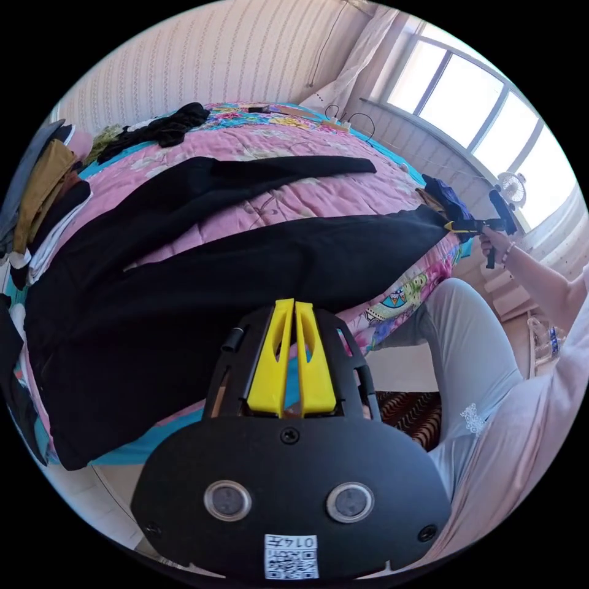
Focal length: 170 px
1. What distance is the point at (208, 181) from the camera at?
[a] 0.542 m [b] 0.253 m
[b] 0.253 m
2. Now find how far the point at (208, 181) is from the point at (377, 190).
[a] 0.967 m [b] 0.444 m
[b] 0.444 m
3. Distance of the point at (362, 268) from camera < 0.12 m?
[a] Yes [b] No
[b] No
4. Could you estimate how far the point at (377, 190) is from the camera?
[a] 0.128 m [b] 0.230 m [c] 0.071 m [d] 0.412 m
[d] 0.412 m
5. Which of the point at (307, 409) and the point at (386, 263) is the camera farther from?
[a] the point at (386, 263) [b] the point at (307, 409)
[a] the point at (386, 263)
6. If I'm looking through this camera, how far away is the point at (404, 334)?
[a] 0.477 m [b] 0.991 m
[a] 0.477 m
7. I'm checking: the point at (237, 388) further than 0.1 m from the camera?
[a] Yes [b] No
[b] No
